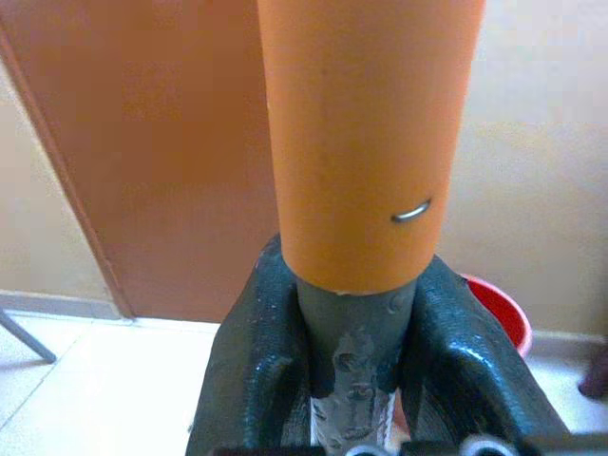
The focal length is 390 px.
Question: Work out how far the point at column 328, row 74 is from the camera's viewpoint. Answer in a sentence.
Answer: Looking through the camera, the point at column 328, row 74 is about 4.9 cm away.

Question: How far does the point at column 110, row 404 lie from the point of view of this shot? Answer in a sentence.
Answer: The picture puts the point at column 110, row 404 at a depth of 92.6 cm.

Question: Depth of the point at column 493, row 132 from the viewer? Answer in a sentence.
Answer: The estimated depth of the point at column 493, row 132 from the camera is 69.7 cm.

Question: Range to the point at column 325, row 389? Answer in a sentence.
Answer: The point at column 325, row 389 is at a depth of 7.5 cm.

Question: Work out how far the point at column 90, row 412 is from the camera's viewpoint. Answer in a sentence.
Answer: Looking through the camera, the point at column 90, row 412 is about 91.2 cm away.

Question: Is it more than 4.4 cm from the camera to the point at column 243, row 298? Write 1 for yes and 0 for no.
Answer: 1

Question: The point at column 576, row 319 from the point at column 328, row 74, distance? Answer in a sentence.
Answer: The 3D distance between the point at column 576, row 319 and the point at column 328, row 74 comes to 107.2 cm.

Question: I'd like the distance from the camera to the point at column 576, row 319. Answer in a sentence.
Answer: The picture puts the point at column 576, row 319 at a depth of 89.2 cm.

